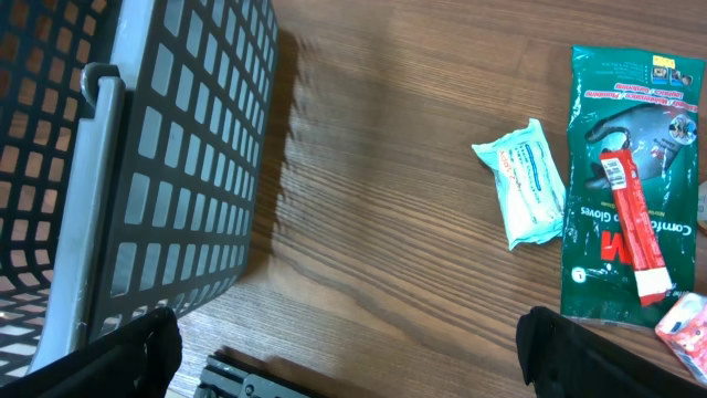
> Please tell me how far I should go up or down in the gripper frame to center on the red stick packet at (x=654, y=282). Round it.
In the tool frame, the vertical correction needed to align with the red stick packet at (x=654, y=282) is 15 cm down.
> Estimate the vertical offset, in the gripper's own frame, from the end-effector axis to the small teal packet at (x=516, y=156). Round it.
The gripper's vertical error to the small teal packet at (x=516, y=156), expressed in its own frame, is 5 cm down.
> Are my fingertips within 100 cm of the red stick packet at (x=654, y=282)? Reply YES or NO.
YES.
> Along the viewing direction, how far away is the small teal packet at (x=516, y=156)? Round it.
The small teal packet at (x=516, y=156) appears at a camera distance of 36 cm.
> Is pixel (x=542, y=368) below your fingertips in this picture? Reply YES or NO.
YES.
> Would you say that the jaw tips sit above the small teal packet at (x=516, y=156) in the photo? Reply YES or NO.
NO.
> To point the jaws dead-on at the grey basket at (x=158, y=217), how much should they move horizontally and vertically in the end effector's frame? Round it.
Aligning the claw with the grey basket at (x=158, y=217) in gripper coordinates takes 11 cm to the left and 3 cm down.
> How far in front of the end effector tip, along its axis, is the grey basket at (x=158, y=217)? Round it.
The forward distance from the fingertips along the gripper's pointing direction to the grey basket at (x=158, y=217) is 11 cm.
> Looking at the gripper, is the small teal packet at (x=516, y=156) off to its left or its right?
To reach the small teal packet at (x=516, y=156), the hand has to go right.
